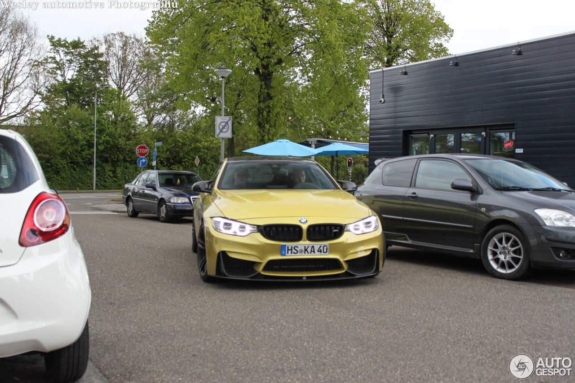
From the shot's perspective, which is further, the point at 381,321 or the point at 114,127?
the point at 114,127

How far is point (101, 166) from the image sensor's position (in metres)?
41.7

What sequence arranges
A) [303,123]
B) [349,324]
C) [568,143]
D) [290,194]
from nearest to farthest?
[349,324]
[290,194]
[568,143]
[303,123]

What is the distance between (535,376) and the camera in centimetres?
314

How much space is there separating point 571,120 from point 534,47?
7.05 feet

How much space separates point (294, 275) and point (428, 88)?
42.2 ft

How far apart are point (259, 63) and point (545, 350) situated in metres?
22.9

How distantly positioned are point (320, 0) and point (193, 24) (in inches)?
241

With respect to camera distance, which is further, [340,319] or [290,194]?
[290,194]

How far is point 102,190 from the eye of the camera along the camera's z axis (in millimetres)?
40969

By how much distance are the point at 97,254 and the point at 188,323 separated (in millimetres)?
4368

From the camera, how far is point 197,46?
25.0 m

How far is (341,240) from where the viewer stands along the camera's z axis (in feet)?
17.5

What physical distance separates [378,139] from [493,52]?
16.2 feet

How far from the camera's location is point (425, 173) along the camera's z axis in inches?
297

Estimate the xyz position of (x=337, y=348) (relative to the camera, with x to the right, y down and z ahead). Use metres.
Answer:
(0.33, 1.05, 3.59)

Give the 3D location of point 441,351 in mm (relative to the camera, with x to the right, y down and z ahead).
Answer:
(1016, 1056, 3529)

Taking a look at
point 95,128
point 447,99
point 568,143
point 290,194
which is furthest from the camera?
point 95,128

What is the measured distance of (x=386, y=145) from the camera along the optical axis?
18297 millimetres

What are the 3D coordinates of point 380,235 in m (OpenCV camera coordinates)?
(0.99, 0.46, 5.67)

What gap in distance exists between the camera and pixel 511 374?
315 cm

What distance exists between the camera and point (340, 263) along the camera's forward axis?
212 inches

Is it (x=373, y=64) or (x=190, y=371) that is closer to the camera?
(x=190, y=371)
